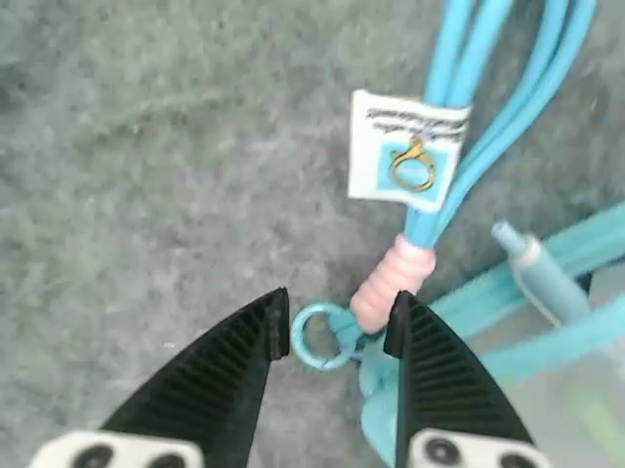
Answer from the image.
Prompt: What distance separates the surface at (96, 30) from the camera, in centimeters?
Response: In this image, the depth of the surface at (96, 30) is roughly 12.1 cm.

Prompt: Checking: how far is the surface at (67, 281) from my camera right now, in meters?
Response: The distance between the lens and the surface at (67, 281) is 0.147 m.

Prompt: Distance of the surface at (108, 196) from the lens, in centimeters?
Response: The distance from the camera to the surface at (108, 196) is 13.7 cm.

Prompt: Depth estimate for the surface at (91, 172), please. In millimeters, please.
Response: The camera sees the surface at (91, 172) at a depth of 134 mm.

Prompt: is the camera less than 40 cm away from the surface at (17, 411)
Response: Yes.

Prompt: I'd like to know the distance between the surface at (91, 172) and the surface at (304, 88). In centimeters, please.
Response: The distance from the surface at (91, 172) to the surface at (304, 88) is 6.9 cm.

